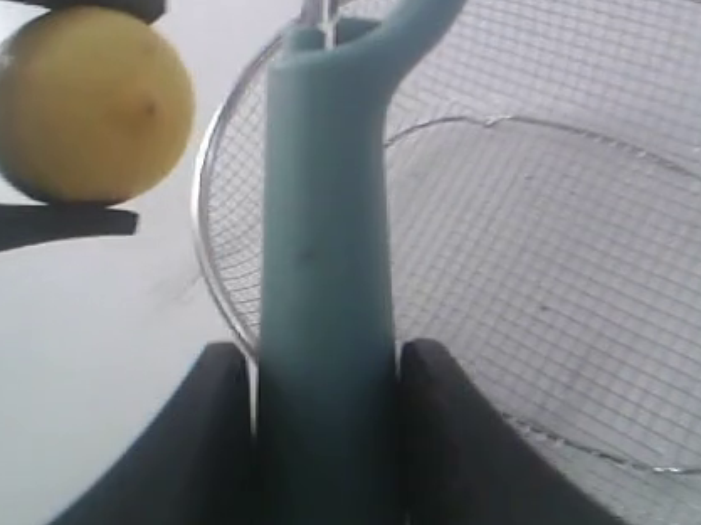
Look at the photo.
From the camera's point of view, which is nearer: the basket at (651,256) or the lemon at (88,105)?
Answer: Out of the basket at (651,256) and the lemon at (88,105), closest to the camera is the lemon.
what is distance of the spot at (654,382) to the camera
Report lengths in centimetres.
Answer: Looking through the camera, the spot at (654,382) is about 34.2 centimetres away.
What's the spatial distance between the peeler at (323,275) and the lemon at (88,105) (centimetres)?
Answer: The peeler at (323,275) and the lemon at (88,105) are 12.4 centimetres apart.
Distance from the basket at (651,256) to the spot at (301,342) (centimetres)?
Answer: The actual distance between the spot at (301,342) and the basket at (651,256) is close to 28.5 centimetres.
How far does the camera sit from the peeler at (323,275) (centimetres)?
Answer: From the viewpoint of this photo, the peeler at (323,275) is 10.7 centimetres away.
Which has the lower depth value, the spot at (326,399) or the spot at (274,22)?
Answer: Checking the spot at (326,399) against the spot at (274,22), the one with less depth is the spot at (326,399).
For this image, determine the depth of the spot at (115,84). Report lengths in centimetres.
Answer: From where the picture was taken, the spot at (115,84) is about 20.8 centimetres away.
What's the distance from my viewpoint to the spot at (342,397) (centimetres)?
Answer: The photo places the spot at (342,397) at a depth of 10.3 centimetres.
